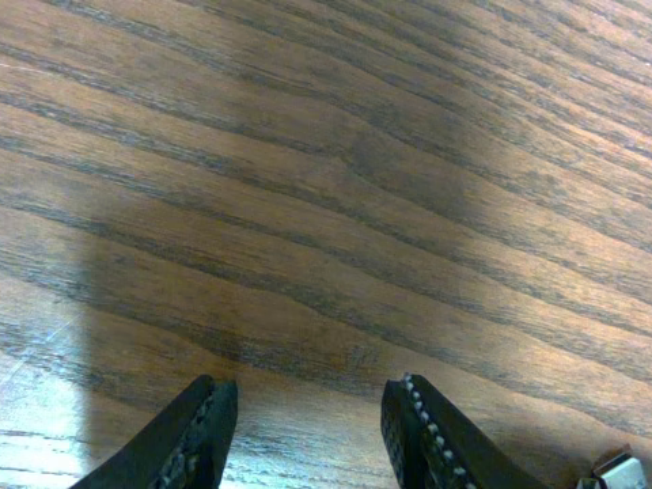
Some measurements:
Q: Point <459, 146> is how far from the camera? I need it in cm. Roughly is fine. Leave out the unit.
A: 11
Q: What is the distance between the camera and point <433, 235>? I need it in cm. Roughly is fine. Leave out the unit.
A: 11
Q: Give me the direct distance from point <529, 275> to point <59, 458>. I need it in cm. Roughly is fine. Leave out the unit.
A: 12
Q: Farther one, point <461, 424> or point <348, 292>?
A: point <348, 292>
Q: what is distance between point <427, 27> and point <461, 424>
I need it in cm. Roughly is fine. Leave out the unit.
A: 9
Q: Give me the range from the camera to point <427, 27>. I need it in cm. Roughly is fine. Leave out the unit.
A: 10
Q: For this image, determine the depth of point <59, 458>. I need it in cm. Roughly is fine. Leave out the unit.
A: 9
